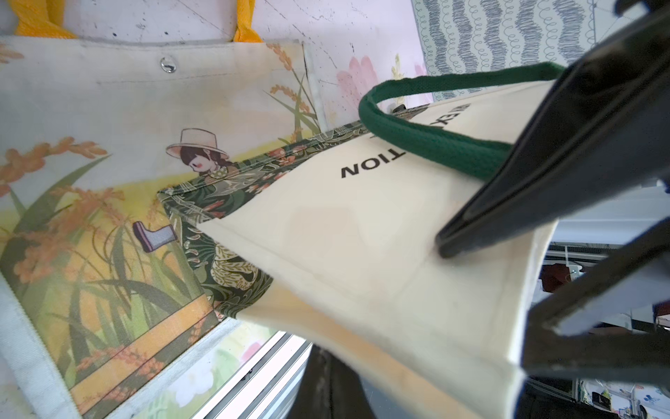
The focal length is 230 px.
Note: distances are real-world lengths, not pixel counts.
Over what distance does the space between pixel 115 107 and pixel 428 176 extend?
0.23 metres

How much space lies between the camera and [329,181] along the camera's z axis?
0.468ft

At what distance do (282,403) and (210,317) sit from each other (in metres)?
0.14

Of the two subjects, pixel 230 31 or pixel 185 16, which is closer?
pixel 185 16

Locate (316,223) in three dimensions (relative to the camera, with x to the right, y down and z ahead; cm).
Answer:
(-0.7, 0.9, 11.2)

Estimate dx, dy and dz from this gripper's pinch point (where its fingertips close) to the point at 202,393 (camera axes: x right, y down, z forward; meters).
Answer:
(-0.123, 0.120, 0.130)

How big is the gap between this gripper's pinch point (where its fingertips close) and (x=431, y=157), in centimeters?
9.4

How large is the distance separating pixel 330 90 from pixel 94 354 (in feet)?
1.16

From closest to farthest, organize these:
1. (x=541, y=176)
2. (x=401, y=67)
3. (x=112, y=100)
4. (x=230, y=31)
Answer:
1. (x=541, y=176)
2. (x=112, y=100)
3. (x=230, y=31)
4. (x=401, y=67)

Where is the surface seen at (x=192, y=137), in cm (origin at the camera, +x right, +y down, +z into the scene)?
(-13.0, -5.8, 22.1)

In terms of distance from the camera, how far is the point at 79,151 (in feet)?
0.56

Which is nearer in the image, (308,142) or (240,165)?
(240,165)

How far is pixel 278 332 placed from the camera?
0.28m

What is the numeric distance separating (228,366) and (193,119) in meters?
0.23

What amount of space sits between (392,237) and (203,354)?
21.3cm

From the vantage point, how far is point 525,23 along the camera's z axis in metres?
0.47

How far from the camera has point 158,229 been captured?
0.658 ft

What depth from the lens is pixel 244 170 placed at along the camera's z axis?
23.3 cm

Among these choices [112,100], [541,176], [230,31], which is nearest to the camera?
[541,176]

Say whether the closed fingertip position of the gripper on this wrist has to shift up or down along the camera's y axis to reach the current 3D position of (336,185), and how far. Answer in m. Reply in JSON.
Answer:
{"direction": "up", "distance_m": 0.061}

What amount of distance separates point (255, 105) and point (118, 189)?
14.6 cm

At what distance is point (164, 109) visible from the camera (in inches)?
8.15

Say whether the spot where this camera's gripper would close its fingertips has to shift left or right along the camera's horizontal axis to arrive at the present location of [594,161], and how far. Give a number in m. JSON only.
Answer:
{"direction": "right", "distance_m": 0.056}

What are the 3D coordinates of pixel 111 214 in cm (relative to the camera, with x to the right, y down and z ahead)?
(-16.8, 0.8, 18.0)

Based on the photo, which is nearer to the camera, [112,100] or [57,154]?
[57,154]

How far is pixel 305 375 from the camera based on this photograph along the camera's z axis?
0.07m

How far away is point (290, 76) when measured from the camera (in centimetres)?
28.6
